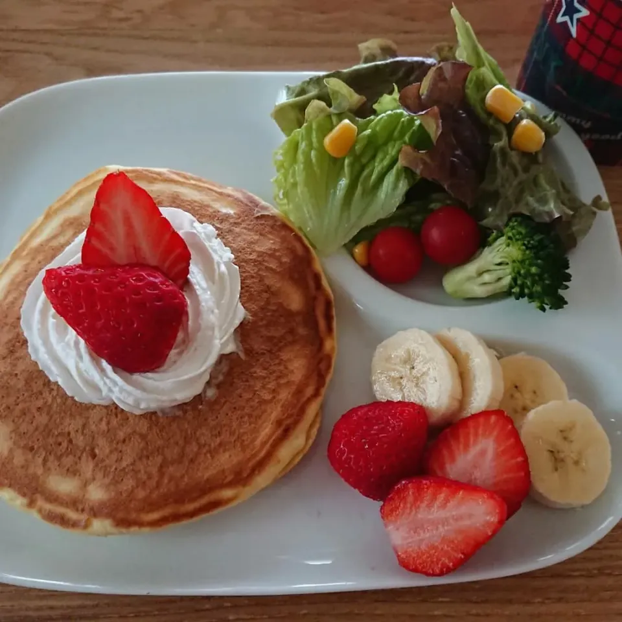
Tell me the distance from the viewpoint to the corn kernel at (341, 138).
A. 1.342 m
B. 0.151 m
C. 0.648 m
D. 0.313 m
D
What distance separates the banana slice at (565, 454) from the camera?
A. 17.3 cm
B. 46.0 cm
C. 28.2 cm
C
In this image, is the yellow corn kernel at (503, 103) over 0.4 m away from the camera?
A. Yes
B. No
B
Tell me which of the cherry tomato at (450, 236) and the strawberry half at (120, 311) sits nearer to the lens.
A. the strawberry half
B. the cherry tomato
A
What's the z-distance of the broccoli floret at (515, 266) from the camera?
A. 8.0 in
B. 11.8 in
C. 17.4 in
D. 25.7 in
B
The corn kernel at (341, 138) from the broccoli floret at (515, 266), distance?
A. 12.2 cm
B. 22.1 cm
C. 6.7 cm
C
